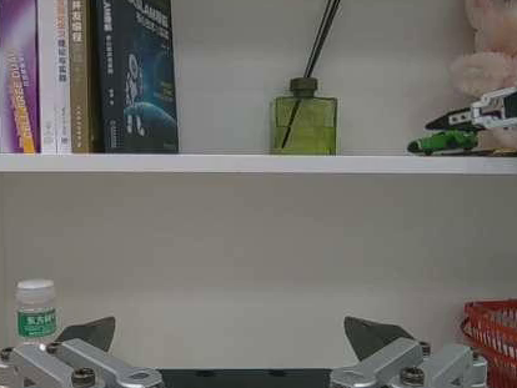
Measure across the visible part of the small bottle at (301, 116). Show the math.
Actual size ≈ 9.5 cm
Edges: (271, 116), (336, 116)
Size in the image = 336 − 271 = 65 px
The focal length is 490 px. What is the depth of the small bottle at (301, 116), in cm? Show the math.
Depth = focal length × actual size / size in the image = 490 × 9.5 / 65 = 71.6 cm
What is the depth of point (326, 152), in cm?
72.7
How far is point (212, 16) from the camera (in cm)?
72.5
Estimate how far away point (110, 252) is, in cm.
75.1
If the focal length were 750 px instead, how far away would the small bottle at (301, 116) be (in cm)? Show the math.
Depth = focal length × actual size / size in the image = 750 × 9.5 / 65 = 109.6 cm
